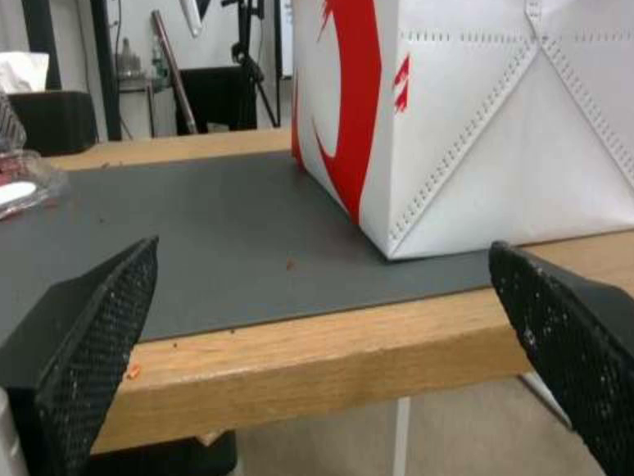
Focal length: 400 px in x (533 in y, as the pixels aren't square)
Q: How far into the scene is the spot at x=229, y=206, counting from the camera?
(a) 0.772 meters
(b) 0.358 meters
A: b
Q: Camera-to-spot at x=280, y=71 range?
(a) 1.445 meters
(b) 2.482 meters
A: b
Q: does the spot at x=554, y=319 exceed 0.07 meters in distance from the camera
(a) Yes
(b) No
A: a
Q: depth from camera for the spot at x=472, y=440
(a) 0.739 meters
(b) 0.257 meters
(c) 0.436 meters
(d) 1.254 meters
A: d
Q: what depth is the spot at x=609, y=328 at
(a) 0.046 meters
(b) 0.083 meters
A: b
